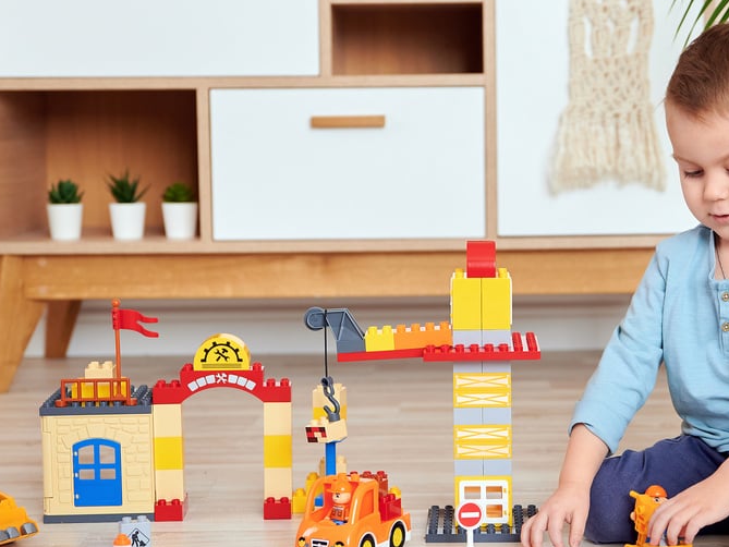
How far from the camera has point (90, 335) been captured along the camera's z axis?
2509mm

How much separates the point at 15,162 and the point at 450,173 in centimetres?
76

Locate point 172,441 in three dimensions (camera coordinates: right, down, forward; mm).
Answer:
(-203, 179, 1347)

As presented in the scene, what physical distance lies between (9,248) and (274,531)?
97cm

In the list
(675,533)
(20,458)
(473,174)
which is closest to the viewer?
(675,533)

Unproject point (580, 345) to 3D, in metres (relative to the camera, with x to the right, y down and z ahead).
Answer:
(0.42, 0.14, 2.44)

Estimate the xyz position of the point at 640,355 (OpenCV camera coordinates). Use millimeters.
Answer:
(279, 83, 1255)

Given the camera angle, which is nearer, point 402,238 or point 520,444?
point 520,444

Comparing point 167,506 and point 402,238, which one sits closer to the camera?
point 167,506

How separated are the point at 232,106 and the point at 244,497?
790 millimetres

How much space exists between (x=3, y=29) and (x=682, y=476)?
133cm

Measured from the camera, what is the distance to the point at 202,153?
2041mm

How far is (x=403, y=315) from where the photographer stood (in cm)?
245

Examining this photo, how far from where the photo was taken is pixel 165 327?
2469 mm

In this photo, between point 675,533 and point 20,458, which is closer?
point 675,533

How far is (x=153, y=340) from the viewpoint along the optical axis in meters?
2.47

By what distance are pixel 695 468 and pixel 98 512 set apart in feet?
2.06

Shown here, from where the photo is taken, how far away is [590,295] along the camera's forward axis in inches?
95.7

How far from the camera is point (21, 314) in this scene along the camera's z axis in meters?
2.11

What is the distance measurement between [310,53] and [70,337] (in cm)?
84

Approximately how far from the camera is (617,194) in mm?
2018

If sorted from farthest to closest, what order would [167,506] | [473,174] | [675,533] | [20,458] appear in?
[473,174]
[20,458]
[167,506]
[675,533]

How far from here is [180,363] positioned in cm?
238
